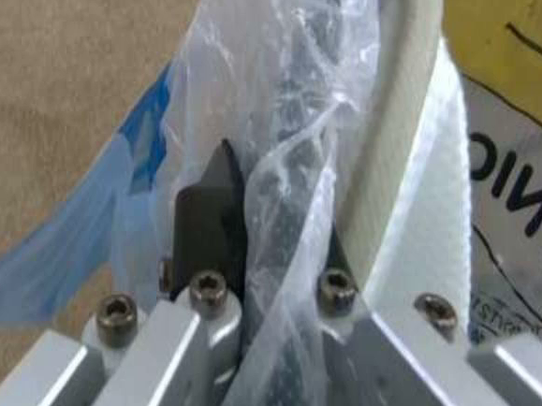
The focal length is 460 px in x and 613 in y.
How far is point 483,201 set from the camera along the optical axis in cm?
22.8

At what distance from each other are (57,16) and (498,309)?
43.1 cm

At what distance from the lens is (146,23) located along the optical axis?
0.490 meters

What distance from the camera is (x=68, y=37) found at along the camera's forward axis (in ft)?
1.463

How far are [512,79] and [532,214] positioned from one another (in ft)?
0.157

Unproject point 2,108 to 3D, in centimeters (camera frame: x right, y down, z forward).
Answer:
(-25.0, -6.6, 39.6)

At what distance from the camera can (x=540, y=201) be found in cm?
21.8

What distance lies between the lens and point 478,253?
0.238m

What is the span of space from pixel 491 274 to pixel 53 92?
0.380 meters

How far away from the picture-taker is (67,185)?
401 millimetres

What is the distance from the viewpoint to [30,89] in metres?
0.413

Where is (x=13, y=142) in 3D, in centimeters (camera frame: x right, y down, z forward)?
(-23.5, -4.1, 39.1)

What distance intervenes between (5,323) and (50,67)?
19.3cm

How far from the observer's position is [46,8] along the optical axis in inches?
17.55

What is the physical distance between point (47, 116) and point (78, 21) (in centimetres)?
9.4

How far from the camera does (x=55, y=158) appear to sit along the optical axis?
1.323 feet

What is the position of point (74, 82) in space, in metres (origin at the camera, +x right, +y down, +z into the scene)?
(-0.195, -0.090, 0.434)
